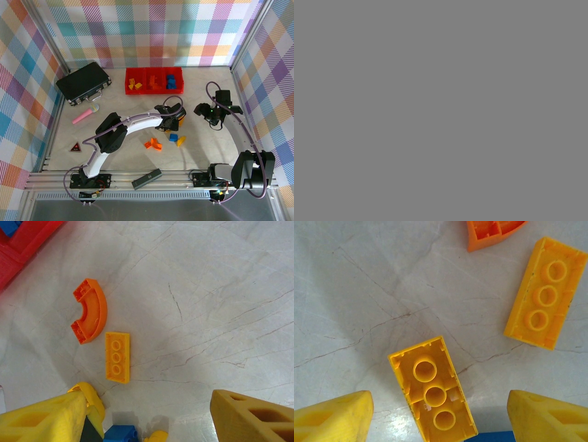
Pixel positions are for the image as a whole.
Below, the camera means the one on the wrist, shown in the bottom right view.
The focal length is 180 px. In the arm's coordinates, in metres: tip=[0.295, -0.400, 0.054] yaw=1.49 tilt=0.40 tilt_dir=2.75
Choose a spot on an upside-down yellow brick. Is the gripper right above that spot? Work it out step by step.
Upside-down yellow brick: at (432, 391)
Spot straight below the gripper: (437, 391)
Gap right in the image ≈ -0.003 m
Gap up in the image ≈ -0.002 m
Image right, in the arm's axes = (cos(yaw), sin(yaw)) = (cos(1.49), sin(1.49)) = (0.081, 0.997)
Image up, in the arm's axes = (-sin(yaw), cos(yaw)) = (-0.997, 0.081)
Move = gap right · image right + gap up · image up = -0.003 · (0.081, 0.997) + (-0.002) · (-0.997, 0.081) = (0.002, -0.003) m
Target = tip + move = (0.295, -0.400) + (0.002, -0.003) = (0.297, -0.403) m
Distance to move = √(0.002² + (-0.003)²) = 0.004 m
Lined up (within 0.02 m)? 0.004 < 0.02, so yes
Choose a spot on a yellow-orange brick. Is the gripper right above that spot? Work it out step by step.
Yellow-orange brick: at (546, 292)
Spot straight below the gripper: (437, 391)
Gap right in the image ≈ 0.071 m
Gap up in the image ≈ 0.059 m
Image right, in the arm's axes = (cos(yaw), sin(yaw)) = (cos(1.49), sin(1.49)) = (0.081, 0.997)
Image up, in the arm's axes = (-sin(yaw), cos(yaw)) = (-0.997, 0.081)
Move = gap right · image right + gap up · image up = 0.071 · (0.081, 0.997) + 0.059 · (-0.997, 0.081) = (-0.053, 0.076) m
Target = tip + move = (0.295, -0.400) + (-0.053, 0.076) = (0.242, -0.324) m
Distance to move = √((-0.053)² + 0.076²) = 0.093 m
Lined up (within 0.02 m)? 0.093 ≥ 0.02, so no
